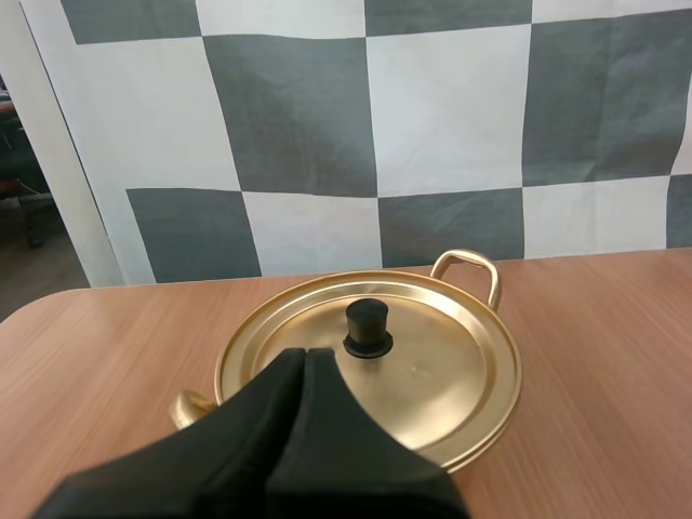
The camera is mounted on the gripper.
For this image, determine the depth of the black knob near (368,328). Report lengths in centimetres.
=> roughly 22.8 centimetres
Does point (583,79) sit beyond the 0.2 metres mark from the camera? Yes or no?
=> yes
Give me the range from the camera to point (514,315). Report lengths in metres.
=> roughly 0.374 metres
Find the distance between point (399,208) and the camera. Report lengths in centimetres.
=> roughly 45.0 centimetres
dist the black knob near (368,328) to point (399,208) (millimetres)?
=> roughly 243 millimetres
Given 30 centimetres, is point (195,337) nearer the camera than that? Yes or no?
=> no
